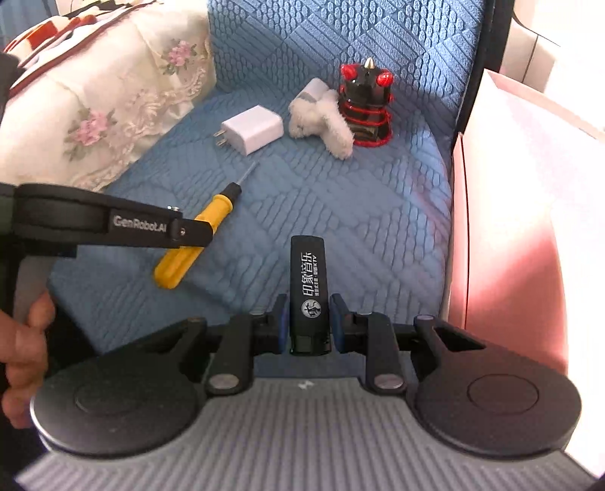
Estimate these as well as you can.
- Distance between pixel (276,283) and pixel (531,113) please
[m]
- My estimate is 0.310 m.
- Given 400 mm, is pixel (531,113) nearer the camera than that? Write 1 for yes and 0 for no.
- 1
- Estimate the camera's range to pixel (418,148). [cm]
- Estimated at 29.4 cm.
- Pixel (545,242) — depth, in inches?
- It's about 3.5 in away.
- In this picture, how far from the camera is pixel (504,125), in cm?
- Roughly 15.2 cm from the viewpoint.
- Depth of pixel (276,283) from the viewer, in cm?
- About 20.5 cm from the camera.
